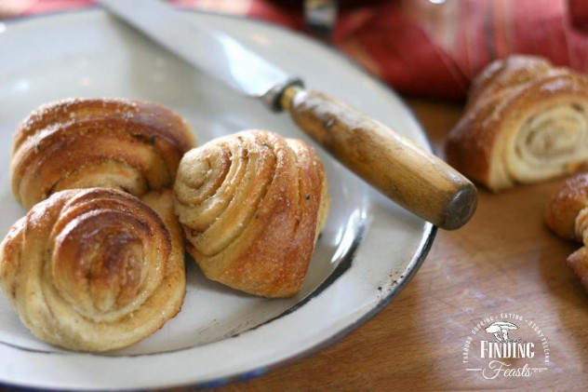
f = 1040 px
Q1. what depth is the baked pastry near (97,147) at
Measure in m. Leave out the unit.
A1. 0.473

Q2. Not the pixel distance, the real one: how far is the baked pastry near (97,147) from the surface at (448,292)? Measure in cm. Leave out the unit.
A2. 17.4

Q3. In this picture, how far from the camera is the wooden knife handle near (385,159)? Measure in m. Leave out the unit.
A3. 0.472

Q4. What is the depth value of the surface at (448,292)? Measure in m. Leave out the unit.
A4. 0.477

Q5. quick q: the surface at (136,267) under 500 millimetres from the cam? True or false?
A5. True.

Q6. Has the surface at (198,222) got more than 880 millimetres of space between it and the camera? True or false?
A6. False.

